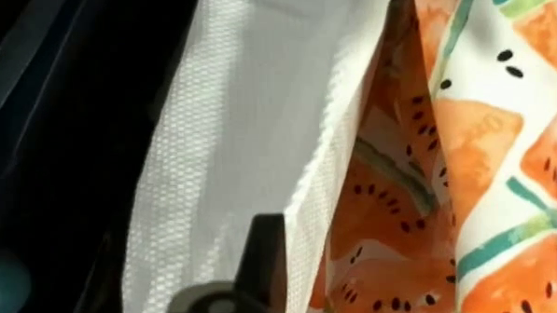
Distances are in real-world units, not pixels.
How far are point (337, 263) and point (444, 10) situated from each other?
19.8 cm

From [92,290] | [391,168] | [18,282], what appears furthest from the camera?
[92,290]

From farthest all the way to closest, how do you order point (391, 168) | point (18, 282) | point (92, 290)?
point (92, 290) > point (391, 168) > point (18, 282)

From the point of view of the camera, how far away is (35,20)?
331mm

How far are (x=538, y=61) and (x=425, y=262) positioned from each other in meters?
0.15

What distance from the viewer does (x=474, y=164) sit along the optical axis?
9.03 inches

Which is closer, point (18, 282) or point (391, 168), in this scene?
point (18, 282)

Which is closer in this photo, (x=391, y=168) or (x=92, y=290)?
(x=391, y=168)

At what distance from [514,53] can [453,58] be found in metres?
0.02

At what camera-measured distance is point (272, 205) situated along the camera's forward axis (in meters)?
0.21

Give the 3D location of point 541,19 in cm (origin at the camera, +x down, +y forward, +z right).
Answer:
(-5.0, 23.9, 9.4)

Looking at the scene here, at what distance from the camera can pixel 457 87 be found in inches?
9.25

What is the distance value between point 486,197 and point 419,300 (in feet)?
0.44

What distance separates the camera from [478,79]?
0.23 m

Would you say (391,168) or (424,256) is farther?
(391,168)

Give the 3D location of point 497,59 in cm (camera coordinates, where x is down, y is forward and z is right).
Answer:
(-3.4, 23.3, 7.7)

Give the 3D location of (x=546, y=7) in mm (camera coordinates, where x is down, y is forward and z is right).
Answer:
(-54, 240, 97)

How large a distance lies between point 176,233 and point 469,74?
0.11 m

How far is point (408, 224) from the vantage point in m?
0.39

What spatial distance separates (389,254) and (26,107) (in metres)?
0.20

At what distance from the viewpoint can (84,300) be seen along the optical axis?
0.55m

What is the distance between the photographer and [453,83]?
0.24m

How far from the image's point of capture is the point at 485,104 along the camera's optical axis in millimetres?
231
